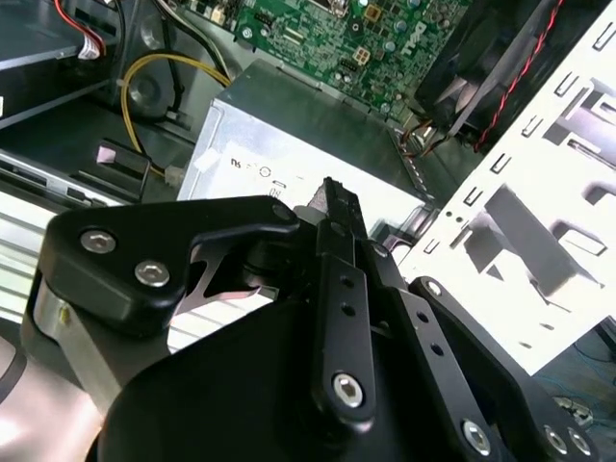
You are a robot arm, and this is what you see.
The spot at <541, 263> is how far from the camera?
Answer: Estimated at 29.8 centimeters.
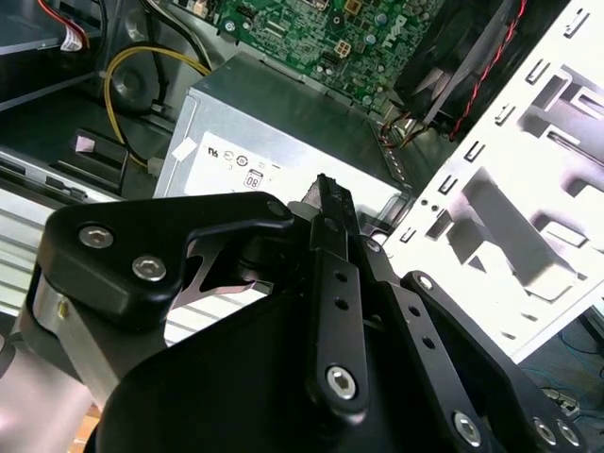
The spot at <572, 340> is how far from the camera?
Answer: Estimated at 163.1 centimeters.
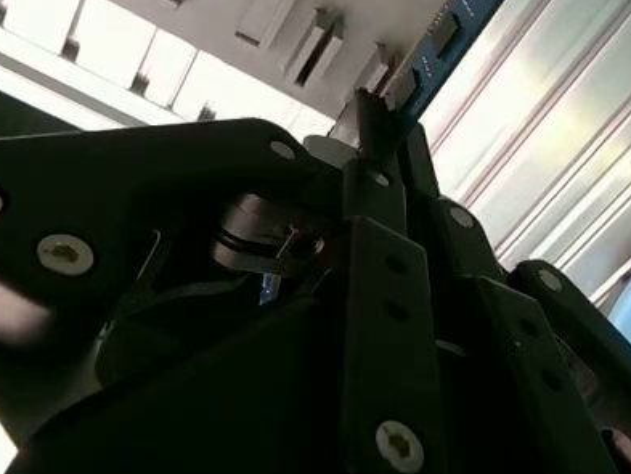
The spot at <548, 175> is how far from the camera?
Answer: Estimated at 36.6 centimeters.
